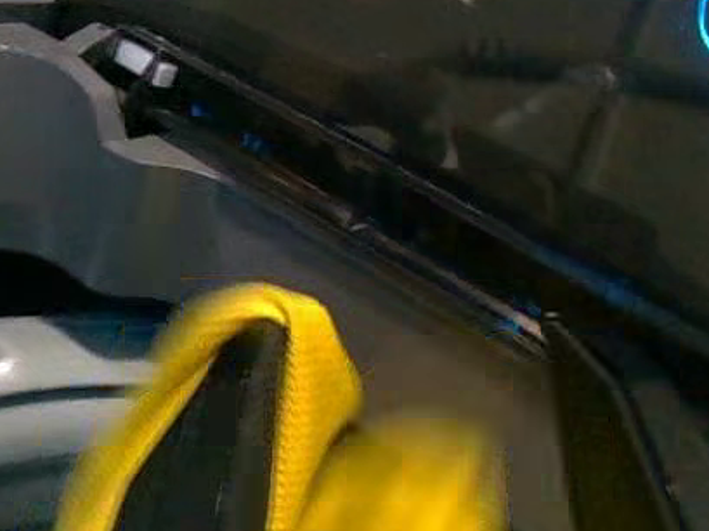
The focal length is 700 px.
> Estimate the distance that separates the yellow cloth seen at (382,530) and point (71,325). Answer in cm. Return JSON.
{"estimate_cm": 23}
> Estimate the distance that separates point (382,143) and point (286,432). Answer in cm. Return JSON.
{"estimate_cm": 17}
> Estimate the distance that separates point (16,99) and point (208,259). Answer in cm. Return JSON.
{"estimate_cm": 9}
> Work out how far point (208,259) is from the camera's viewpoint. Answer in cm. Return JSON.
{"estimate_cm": 26}
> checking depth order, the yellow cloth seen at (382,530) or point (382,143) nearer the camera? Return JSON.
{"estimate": "yellow cloth seen at (382,530)"}
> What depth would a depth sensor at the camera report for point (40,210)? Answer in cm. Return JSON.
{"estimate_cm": 27}
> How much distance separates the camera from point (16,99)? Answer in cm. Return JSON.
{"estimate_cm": 25}
